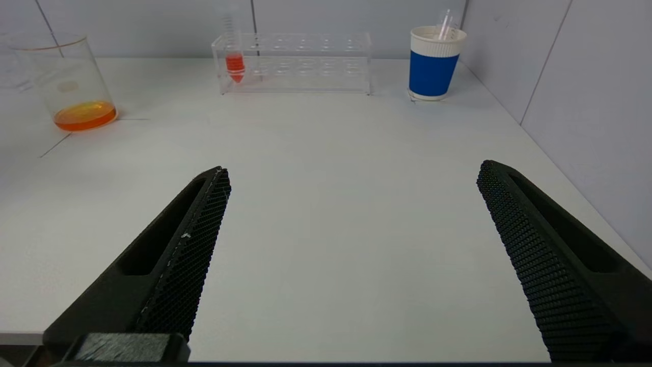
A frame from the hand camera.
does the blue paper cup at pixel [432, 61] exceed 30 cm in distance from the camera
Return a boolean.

True

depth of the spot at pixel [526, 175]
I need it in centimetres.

36.2 cm.

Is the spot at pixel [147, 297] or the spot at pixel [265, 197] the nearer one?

The spot at pixel [147, 297].

